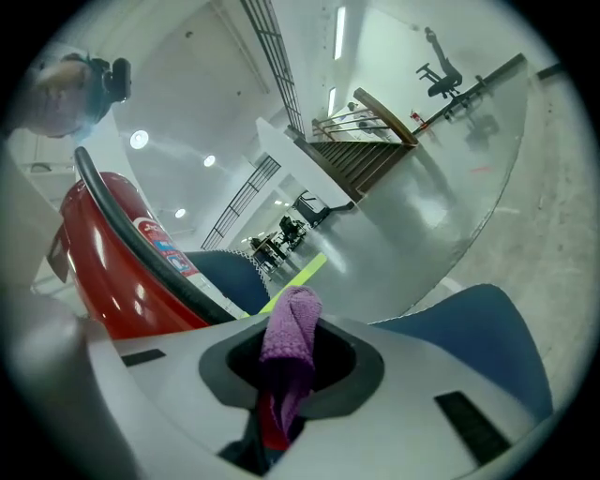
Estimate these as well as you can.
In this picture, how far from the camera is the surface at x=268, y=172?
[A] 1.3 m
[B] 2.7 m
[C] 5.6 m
C
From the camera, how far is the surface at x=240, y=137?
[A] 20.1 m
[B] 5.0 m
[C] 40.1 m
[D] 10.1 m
B
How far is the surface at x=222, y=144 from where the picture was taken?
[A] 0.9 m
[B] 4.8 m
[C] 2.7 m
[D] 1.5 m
B
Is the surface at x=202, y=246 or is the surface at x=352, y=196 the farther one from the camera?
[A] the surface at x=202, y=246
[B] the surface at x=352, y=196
A
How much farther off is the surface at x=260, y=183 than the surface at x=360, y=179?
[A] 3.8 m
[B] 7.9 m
A
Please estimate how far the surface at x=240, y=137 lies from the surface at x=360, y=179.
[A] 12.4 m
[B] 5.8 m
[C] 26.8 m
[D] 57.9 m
B
